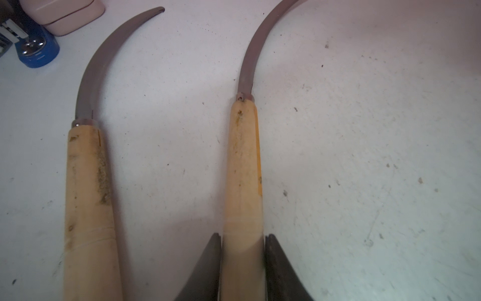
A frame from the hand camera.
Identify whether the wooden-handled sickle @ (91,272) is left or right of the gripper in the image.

Confirmed: left.

